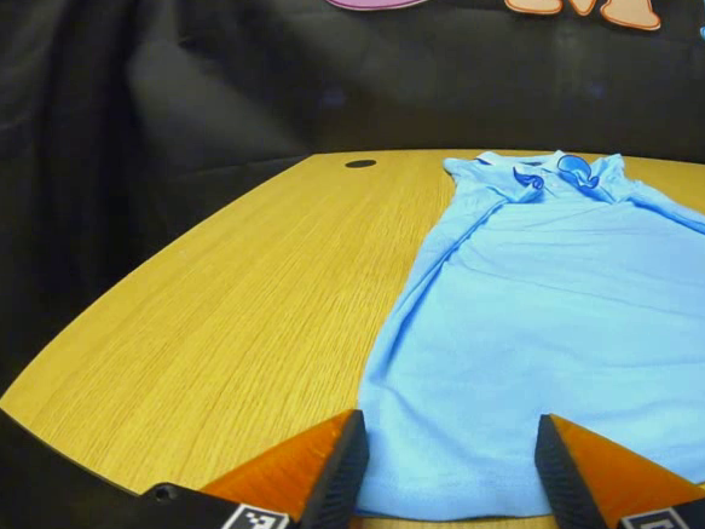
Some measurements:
| the black cloth wall seen at column 433, row 88 camera range | 64.9 cm. |
| depth reading for point column 269, row 329 | 24.1 cm. |
| straight-line distance the blue shirt seen at column 604, row 338 to the tabletop seen at column 227, row 311 | 24.5 cm. |
| larger camera distance the blue shirt seen at column 604, row 338 or the tabletop seen at column 227, row 311 | The tabletop. |
| point column 188, row 479 depth estimate | 13.9 cm. |
| point column 439, row 228 camera range | 33.5 cm. |
| point column 178, row 361 distance to camera | 22.1 cm. |
